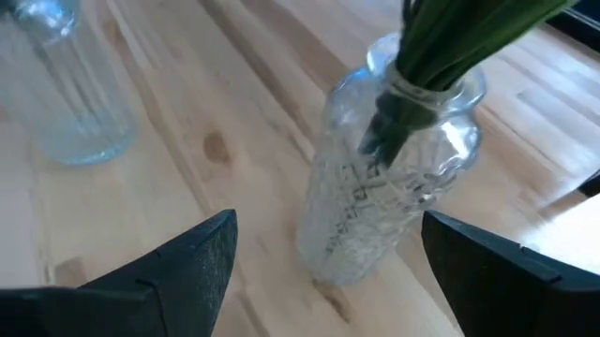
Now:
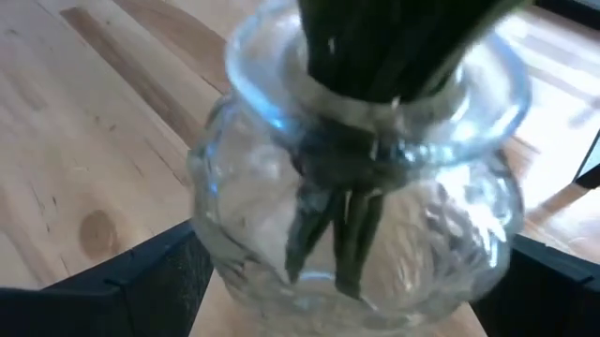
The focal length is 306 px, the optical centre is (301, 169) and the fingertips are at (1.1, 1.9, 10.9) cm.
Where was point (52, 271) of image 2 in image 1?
[187, 164]
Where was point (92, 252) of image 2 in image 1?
[211, 157]
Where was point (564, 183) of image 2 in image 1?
[570, 189]
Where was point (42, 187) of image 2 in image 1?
[181, 110]
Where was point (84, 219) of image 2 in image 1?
[207, 136]
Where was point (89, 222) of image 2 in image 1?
[209, 139]
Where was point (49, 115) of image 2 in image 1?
[187, 68]
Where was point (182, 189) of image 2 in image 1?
[273, 132]
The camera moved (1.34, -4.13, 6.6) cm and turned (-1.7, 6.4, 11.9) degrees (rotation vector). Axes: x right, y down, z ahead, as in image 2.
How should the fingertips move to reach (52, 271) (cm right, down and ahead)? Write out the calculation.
In image 1: (187, 164)
Lens distortion: small
With the camera's turn undone = (187, 164) rotated by (1.7, -6.4, -11.9) degrees = (147, 183)
Parallax in x = 147 - 52 = 95 px
Pixels from centre = 147 - 301 = -154 px
Depth = (focal length * move right - pixels from centre * move ahead) / parallax = (306 * 1.34 - (-154) * 6.6) / 95 = (410.04 - (-1016.4)) / 95 = 1426.44 / 95 = 15.0 cm
Right of the camera ~ -12.4 cm
Down from the camera ~ 5.1 cm
Offset = (right, down, depth) - fingertips = (-12.4, 5.1, 15.0) - (1.1, 1.9, 10.9) = (-13.5, 3.2, 4.1) cm
Is that point where the fingertips would close? no
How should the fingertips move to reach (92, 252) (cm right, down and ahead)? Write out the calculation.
In image 1: (211, 157)
Lens distortion: small
With the camera's turn undone = (211, 157) rotated by (1.7, -6.4, -11.9) degrees = (171, 171)
Parallax in y = 171 - 252 = -81 px
Pixels from centre = 171 - 169 = 2 px
Depth = (focal length * move down - pixels from centre * move ahead) / parallax = (306 * (-4.13) - 2 * 6.6) / (-81) = (-1263.78 - 13.2) / (-81) = -1276.98 / (-81) = 15.8 cm
Right of the camera = (x - centre x) * depth / focal length = (92 - 301) * 15.8 / 306 = -10.8 cm
Down from the camera = (y - centre y) * depth / focal length = (252 - 169) * 15.8 / 306 = 4.3 cm
Offset = (right, down, depth) - fingertips = (-10.8, 4.3, 15.8) - (1.1, 1.9, 10.9) = (-11.9, 2.4, 4.9) cm
Is that point where the fingertips would close? no
